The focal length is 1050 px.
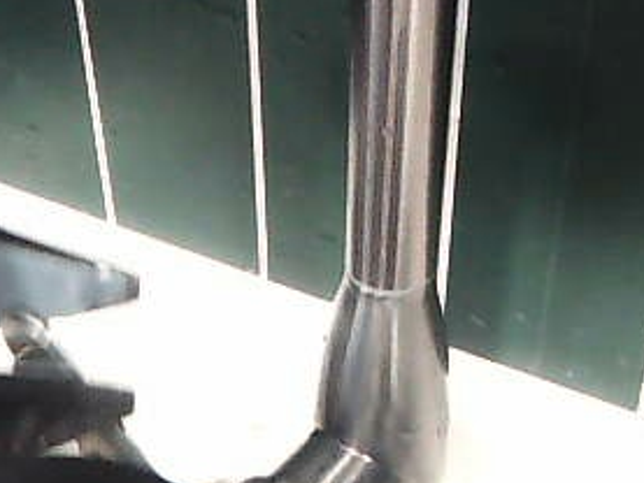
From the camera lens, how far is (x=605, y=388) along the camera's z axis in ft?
1.190

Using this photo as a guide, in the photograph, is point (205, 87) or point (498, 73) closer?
point (498, 73)

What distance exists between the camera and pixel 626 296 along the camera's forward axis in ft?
1.114

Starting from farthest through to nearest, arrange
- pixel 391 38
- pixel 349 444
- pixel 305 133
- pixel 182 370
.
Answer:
pixel 182 370 → pixel 305 133 → pixel 349 444 → pixel 391 38

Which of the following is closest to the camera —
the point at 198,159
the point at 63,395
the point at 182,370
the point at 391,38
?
the point at 391,38

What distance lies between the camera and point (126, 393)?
10.78 inches

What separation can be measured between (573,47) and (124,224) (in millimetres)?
221

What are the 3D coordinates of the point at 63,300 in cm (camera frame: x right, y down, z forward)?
(-7.1, 1.6, 29.5)

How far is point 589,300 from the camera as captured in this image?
1.142 feet

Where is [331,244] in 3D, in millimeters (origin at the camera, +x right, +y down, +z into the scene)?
(4, 1, 396)

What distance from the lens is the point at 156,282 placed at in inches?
17.32

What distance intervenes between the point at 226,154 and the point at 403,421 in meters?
0.149

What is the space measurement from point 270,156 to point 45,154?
0.395 feet

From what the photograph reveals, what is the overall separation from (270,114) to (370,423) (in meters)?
0.134

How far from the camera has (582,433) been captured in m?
0.365

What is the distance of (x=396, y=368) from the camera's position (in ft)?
0.935

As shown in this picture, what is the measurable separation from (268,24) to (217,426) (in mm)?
169

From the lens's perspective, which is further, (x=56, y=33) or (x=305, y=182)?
(x=56, y=33)

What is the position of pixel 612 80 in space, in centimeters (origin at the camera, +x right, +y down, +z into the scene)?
(8.5, -4.7, 30.6)

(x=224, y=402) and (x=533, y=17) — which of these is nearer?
(x=533, y=17)

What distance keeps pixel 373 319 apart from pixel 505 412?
119mm

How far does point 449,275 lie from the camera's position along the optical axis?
0.374 m

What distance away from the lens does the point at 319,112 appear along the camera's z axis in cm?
36.8
